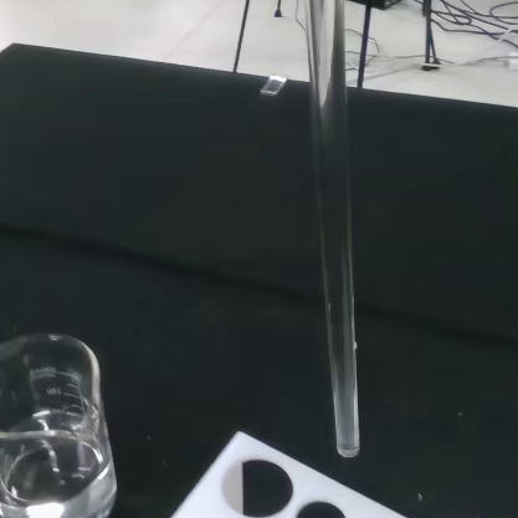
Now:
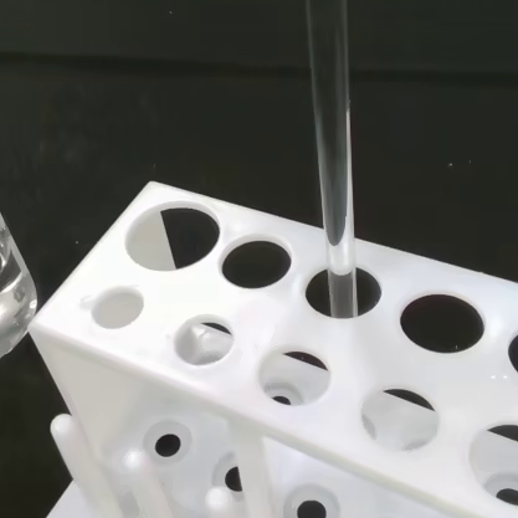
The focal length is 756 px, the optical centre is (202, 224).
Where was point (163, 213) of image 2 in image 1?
[245, 462]
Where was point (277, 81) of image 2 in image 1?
[318, 306]
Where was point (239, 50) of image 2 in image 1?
[287, 270]
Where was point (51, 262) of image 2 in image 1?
[127, 451]
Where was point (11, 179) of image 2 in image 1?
hidden
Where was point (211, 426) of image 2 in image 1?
out of view
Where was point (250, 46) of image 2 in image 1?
[297, 267]
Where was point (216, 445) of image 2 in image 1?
out of view
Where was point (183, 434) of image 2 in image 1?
out of view
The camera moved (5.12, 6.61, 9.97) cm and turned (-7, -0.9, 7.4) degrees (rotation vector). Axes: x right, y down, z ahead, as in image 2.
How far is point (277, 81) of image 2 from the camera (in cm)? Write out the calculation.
In image 1: (318, 306)
Lens distortion: small
With the camera's turn undone = (318, 306) rotated by (7, 0.9, -7.4) degrees = (333, 197)
Disparity in y = 197 − 81 = 116 px
Pixels from centre = 197 − 224 = -27 px
Depth = (focal length × move down − pixels from centre × move ahead) ÷ disparity = (756 × 6.61 − (-27) × 9.97) ÷ 116 = (4997.16 − (-269.19)) ÷ 116 = 5266.35 ÷ 116 = 45.4 cm
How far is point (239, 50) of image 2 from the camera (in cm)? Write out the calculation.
In image 1: (287, 270)
Lens distortion: small
With the camera's turn undone = (287, 270) rotated by (7, 0.9, -7.4) degrees = (298, 166)
Disparity in y = 166 − 50 = 116 px
Pixels from centre = 166 − 224 = -58 px
Depth = (focal length × move down − pixels from centre × move ahead) ÷ disparity = (756 × 6.61 − (-58) × 9.97) ÷ 116 = (4997.16 − (-578.26)) ÷ 116 = 5575.42 ÷ 116 = 48.1 cm
